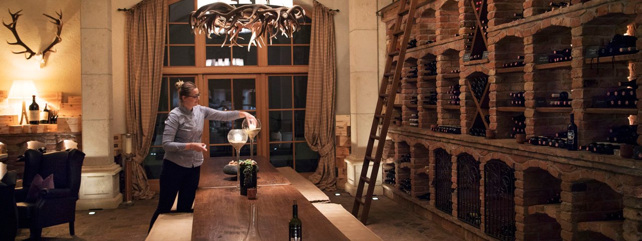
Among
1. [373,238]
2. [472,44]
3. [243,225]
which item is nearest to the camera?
[243,225]

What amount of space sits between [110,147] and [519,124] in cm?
532

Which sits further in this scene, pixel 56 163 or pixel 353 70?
pixel 353 70

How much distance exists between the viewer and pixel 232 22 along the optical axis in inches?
164

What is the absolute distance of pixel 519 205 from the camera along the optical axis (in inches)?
182

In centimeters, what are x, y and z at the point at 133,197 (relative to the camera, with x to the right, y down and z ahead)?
(-275, 113, 783)

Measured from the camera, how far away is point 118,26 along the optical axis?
784cm

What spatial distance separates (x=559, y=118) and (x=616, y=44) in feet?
3.66

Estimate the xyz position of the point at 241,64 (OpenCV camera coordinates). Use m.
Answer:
(-1.24, -0.88, 8.35)

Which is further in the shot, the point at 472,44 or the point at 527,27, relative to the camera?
the point at 472,44

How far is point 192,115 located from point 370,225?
2.64 m

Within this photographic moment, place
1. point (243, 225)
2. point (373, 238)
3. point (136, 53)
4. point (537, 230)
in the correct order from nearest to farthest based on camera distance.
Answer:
1. point (243, 225)
2. point (373, 238)
3. point (537, 230)
4. point (136, 53)

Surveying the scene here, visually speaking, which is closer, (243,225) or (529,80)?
(243,225)

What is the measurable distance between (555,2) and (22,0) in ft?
22.8

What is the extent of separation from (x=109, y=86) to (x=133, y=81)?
0.58m

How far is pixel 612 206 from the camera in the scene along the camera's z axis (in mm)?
4211

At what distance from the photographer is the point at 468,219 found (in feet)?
18.3

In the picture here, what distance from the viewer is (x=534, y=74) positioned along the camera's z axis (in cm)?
454

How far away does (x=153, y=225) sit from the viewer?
4.08 metres

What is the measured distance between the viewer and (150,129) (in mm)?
7977

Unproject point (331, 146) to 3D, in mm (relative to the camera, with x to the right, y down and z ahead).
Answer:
(162, 408, 8438)

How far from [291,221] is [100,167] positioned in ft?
18.4

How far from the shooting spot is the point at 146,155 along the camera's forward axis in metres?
8.03
